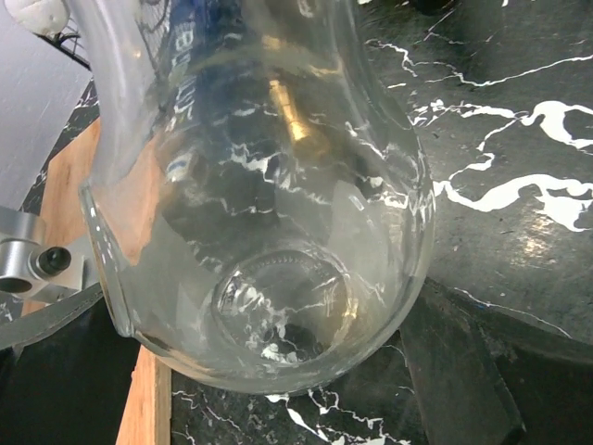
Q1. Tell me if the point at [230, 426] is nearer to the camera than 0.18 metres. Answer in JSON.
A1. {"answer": false}

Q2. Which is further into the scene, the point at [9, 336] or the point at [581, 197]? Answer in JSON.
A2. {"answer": "point at [581, 197]"}

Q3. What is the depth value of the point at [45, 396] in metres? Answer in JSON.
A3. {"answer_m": 0.077}

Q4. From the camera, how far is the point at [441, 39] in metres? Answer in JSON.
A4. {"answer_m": 0.256}

